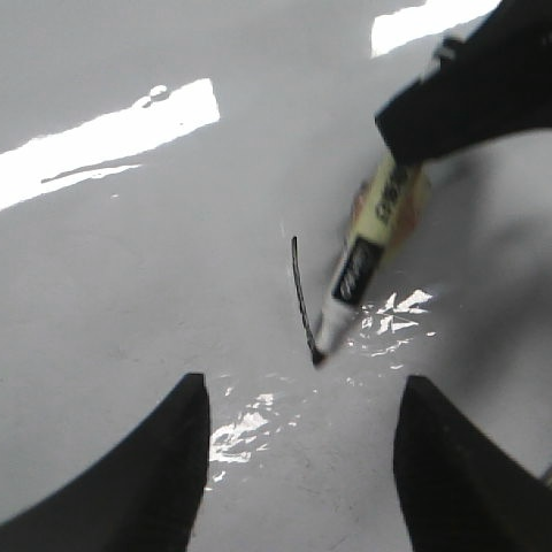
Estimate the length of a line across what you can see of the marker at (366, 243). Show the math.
Physical size ≈ 8.4 cm
Edge pixels: (315, 343), (405, 167)
Apparent size = √((405 − 315)² + (343 − 167)²) = 198 px
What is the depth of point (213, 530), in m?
0.202
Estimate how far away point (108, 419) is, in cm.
20.0
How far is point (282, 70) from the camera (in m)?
0.276
